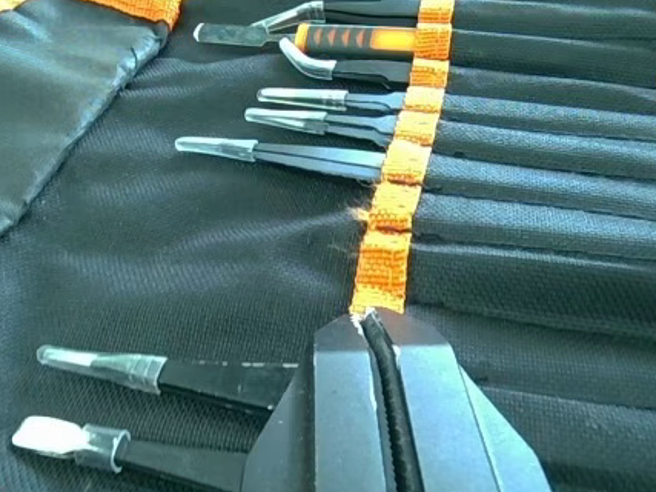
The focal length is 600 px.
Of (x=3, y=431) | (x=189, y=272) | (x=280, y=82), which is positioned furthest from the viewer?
(x=280, y=82)

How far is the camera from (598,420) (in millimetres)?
99

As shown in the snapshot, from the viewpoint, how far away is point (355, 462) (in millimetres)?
61

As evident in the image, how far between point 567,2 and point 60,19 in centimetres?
16.6

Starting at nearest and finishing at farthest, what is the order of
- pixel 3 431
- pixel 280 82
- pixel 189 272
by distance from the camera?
pixel 3 431 → pixel 189 272 → pixel 280 82

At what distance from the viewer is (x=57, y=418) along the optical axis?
0.106m

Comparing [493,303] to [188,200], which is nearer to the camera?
[493,303]

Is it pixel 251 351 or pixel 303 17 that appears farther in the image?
pixel 303 17

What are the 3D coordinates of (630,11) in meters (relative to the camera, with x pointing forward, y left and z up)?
(0.187, -0.090, 0.070)

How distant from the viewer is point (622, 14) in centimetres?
18.7

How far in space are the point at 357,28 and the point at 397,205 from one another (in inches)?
3.27

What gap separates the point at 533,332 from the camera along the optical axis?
4.50 inches

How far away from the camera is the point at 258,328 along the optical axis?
11.7 centimetres

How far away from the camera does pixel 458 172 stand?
14.1cm

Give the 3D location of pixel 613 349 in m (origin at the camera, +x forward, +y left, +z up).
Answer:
(0.111, -0.052, -0.019)

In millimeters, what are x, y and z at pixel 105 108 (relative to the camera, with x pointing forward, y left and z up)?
(179, 66, 41)

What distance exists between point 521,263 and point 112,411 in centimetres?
8.2

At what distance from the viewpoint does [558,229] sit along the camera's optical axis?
123 mm

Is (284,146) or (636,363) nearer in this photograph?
(636,363)

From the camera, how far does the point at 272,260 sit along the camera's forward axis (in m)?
0.129

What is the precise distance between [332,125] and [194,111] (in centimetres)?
4.2

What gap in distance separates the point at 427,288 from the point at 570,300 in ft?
0.088
